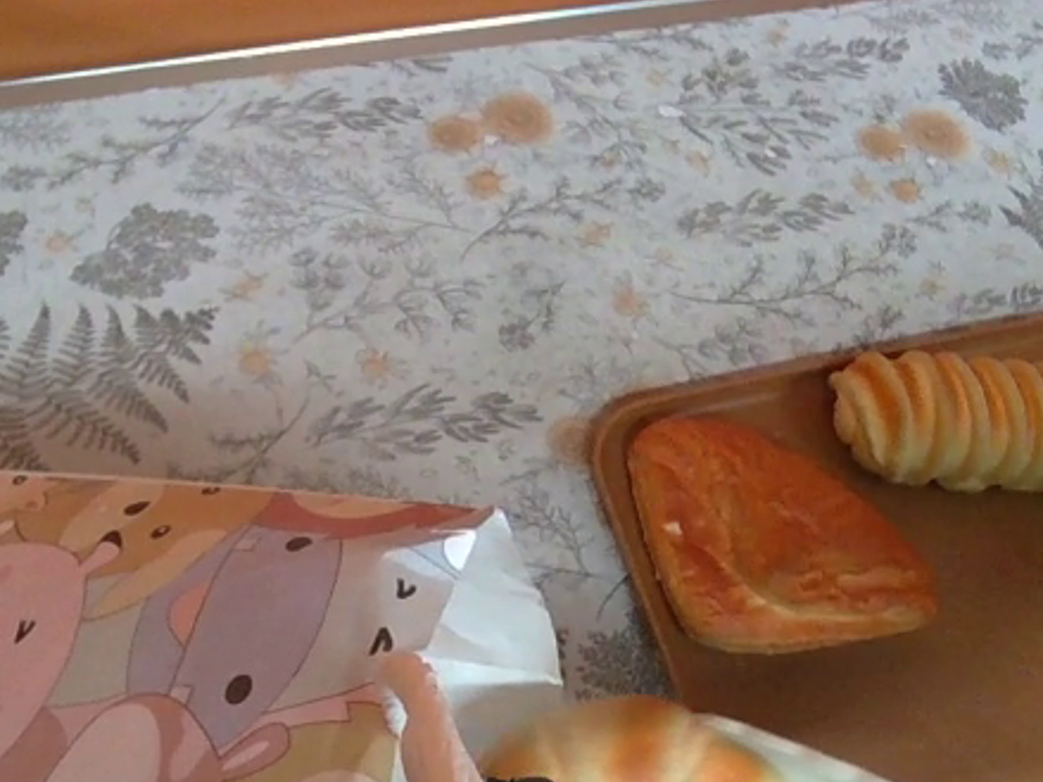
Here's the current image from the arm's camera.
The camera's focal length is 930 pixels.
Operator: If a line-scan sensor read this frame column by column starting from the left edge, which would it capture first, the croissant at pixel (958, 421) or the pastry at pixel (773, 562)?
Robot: the pastry
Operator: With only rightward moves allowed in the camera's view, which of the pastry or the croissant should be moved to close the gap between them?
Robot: the pastry
